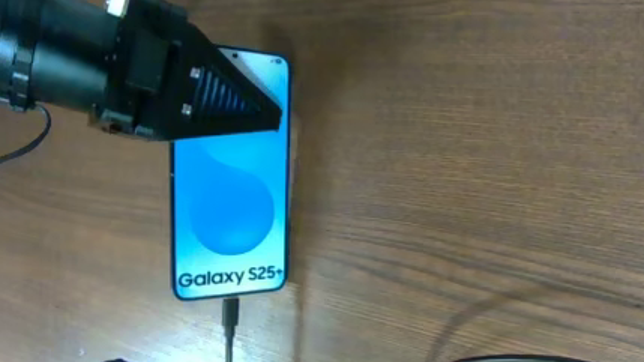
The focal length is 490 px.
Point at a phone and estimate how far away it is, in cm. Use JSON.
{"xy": [230, 168], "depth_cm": 30.8}
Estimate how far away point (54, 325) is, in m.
0.478
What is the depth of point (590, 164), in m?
0.254
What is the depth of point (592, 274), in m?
0.253
